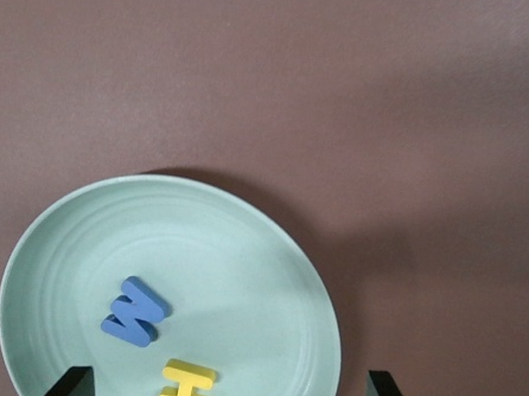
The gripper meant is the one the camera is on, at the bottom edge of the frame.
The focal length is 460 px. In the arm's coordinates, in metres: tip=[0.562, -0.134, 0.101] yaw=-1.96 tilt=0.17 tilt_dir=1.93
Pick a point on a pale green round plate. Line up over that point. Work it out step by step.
Pale green round plate: at (252, 318)
Going straight down, the gripper lands at: (264, 291)
Offset right in the picture ≈ -0.008 m
Offset up in the picture ≈ -0.017 m
Picture right, in the arm's axes = (cos(yaw), sin(yaw)) = (cos(-1.96), sin(-1.96)) = (-0.379, -0.925)
Picture up, in the arm's axes = (-sin(yaw), cos(yaw)) = (0.925, -0.379)
Move = offset right × picture right + offset up × picture up = -0.008 × (-0.379, -0.925) + (-0.017) × (0.925, -0.379) = (-0.013, 0.014) m
Target = tip + move = (0.562, -0.134) + (-0.013, 0.014) = (0.549, -0.120) m
Distance to move = √((-0.013)² + 0.014²) = 0.019 m
Lined up to begin with (within 0.02 m)? 0.019 < 0.02, so yes
